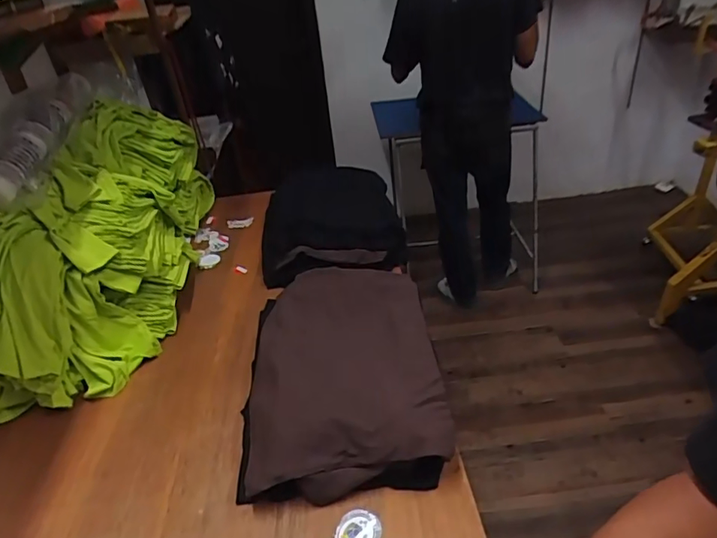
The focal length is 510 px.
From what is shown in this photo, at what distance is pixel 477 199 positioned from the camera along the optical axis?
244.3 centimetres

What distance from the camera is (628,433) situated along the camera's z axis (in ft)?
5.74

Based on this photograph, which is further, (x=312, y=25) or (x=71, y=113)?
(x=312, y=25)

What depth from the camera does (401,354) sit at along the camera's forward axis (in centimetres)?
97.1

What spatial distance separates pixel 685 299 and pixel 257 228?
183.2 centimetres

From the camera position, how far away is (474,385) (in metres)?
1.97

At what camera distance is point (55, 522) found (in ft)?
2.61

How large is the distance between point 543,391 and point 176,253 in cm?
144.6

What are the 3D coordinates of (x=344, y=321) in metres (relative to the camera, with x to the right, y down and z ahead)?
(-0.029, 0.106, 1.026)

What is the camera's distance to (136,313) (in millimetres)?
1096

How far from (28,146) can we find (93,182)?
16.2 cm

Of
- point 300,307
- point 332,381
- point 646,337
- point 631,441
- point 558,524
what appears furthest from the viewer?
point 646,337

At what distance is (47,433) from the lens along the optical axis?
93.8 centimetres

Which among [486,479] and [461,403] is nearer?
[486,479]

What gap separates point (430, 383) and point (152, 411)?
515 mm

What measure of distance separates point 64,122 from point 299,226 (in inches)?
24.22

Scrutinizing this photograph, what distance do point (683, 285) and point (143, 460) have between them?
2.13 m

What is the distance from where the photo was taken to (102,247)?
39.58 inches

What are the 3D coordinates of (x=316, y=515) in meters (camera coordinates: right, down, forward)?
(-0.064, 0.372, 0.769)

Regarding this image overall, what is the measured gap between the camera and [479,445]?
174.4cm

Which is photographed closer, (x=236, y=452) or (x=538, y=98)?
(x=236, y=452)

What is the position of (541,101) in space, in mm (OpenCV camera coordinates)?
(884, -809, 2454)

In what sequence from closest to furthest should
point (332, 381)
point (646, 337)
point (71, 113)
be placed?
point (332, 381) < point (71, 113) < point (646, 337)
